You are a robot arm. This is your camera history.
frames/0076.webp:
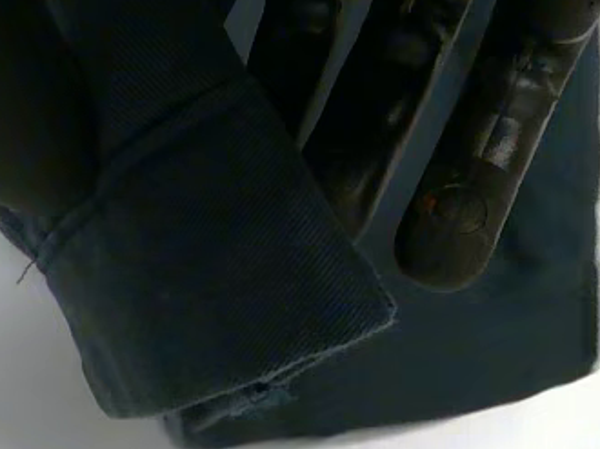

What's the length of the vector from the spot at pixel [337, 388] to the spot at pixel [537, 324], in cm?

15.2 cm.

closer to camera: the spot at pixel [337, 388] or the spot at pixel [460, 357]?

The spot at pixel [337, 388].

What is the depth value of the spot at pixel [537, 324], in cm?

40.5 cm.

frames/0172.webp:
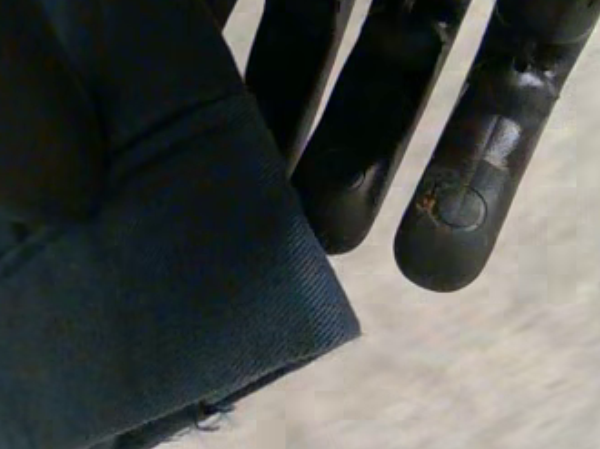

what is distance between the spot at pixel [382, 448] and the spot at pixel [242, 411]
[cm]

12.6 cm.

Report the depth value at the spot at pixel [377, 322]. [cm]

62.0 cm.

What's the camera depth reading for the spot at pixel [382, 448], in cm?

61.1 cm.

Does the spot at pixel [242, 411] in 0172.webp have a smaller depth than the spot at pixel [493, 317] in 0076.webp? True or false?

False.

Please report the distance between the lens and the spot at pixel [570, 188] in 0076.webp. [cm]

47.3 cm.

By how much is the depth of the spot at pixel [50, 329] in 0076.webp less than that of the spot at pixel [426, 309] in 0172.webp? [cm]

37.6 cm.

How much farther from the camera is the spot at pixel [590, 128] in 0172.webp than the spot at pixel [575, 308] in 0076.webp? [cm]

16.7 cm.

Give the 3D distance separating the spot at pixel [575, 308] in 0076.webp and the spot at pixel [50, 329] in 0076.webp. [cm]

31.6 cm.

